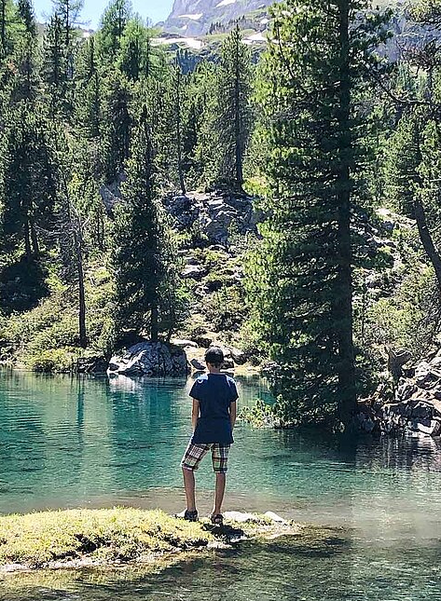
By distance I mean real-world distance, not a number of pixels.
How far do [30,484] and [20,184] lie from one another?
59.5 m

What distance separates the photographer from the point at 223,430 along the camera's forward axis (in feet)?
36.4

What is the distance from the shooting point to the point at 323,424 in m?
25.4

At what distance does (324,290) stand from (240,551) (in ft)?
50.7

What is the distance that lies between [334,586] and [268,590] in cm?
81

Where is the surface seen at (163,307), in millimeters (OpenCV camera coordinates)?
(-4378, 577, 58010)

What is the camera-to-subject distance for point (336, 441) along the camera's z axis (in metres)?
23.9

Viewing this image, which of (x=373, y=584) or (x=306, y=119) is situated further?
(x=306, y=119)

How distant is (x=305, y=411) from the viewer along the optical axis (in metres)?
25.1

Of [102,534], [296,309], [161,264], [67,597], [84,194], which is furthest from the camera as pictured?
[84,194]

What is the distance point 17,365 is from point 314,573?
54064 millimetres

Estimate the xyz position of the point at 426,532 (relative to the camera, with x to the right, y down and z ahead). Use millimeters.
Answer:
(3295, 3712, 12020)

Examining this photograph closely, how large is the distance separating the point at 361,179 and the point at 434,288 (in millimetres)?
13793

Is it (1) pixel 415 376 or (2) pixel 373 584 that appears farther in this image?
(1) pixel 415 376

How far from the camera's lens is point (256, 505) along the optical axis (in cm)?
1434

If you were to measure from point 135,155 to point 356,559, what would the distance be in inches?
2091

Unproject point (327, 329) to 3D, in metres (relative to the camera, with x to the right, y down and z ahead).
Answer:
(3.49, 0.94, 24.61)

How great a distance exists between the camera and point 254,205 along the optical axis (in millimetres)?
25876

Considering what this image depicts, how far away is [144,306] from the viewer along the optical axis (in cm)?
5877

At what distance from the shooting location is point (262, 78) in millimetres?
25690

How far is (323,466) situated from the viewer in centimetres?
1947

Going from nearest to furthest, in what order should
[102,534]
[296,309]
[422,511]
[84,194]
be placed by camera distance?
[102,534]
[422,511]
[296,309]
[84,194]

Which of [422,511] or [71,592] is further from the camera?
[422,511]
